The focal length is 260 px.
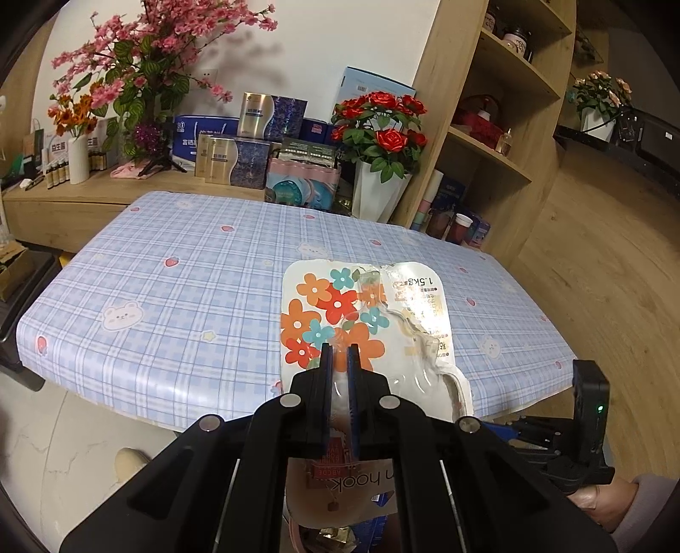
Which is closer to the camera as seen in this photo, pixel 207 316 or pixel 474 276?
pixel 207 316

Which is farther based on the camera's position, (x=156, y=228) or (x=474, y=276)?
(x=474, y=276)

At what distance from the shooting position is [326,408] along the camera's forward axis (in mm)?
80

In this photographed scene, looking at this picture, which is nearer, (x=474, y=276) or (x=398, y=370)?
(x=398, y=370)

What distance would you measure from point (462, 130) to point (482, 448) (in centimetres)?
83.9

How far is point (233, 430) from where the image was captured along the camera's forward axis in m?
0.07

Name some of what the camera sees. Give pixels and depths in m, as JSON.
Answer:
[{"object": "torn flowered packaging card", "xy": [366, 315], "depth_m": 0.150}]

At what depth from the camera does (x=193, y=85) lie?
2.196 ft

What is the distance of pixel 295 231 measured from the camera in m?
0.58

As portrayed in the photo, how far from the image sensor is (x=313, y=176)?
670mm

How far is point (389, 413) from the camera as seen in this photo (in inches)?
2.82

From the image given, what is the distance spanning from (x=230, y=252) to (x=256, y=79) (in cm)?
78.1

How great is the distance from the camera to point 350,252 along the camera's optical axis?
1.859 feet

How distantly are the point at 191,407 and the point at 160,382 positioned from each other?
45 millimetres

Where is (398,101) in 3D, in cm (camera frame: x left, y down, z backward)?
(-15.6, -46.9, -54.8)

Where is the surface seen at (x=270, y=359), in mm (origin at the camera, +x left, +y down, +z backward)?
(81, 92, -298)

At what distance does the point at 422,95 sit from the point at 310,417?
100.2 centimetres

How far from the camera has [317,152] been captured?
2.537ft
